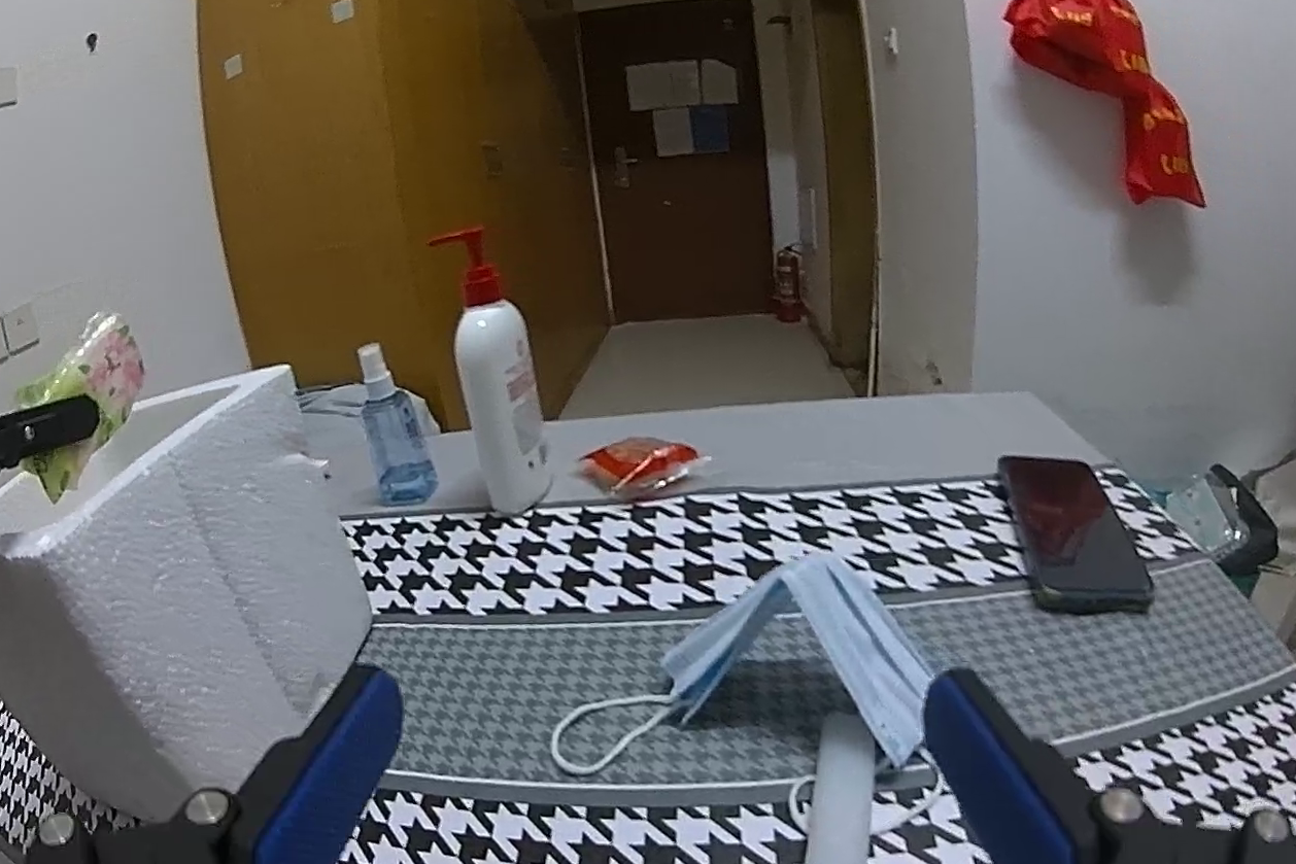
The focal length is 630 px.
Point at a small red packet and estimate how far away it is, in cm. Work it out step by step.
Location: (640, 464)
Endpoints: (587, 476), (699, 453)
Apparent size = √((699 − 587)² + (476 − 453)²) = 114 px
Real size ≈ 8.5 cm
Distance from the camera = focal length × real size ÷ apparent size = 630 × 8.5 ÷ 114 = 47.0 cm
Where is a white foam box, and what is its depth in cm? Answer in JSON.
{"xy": [171, 618], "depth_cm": 18.1}
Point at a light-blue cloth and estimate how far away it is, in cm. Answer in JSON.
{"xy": [880, 669], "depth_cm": 23.3}
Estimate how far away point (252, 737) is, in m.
0.217
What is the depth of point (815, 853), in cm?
19.1
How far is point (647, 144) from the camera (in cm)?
337.9
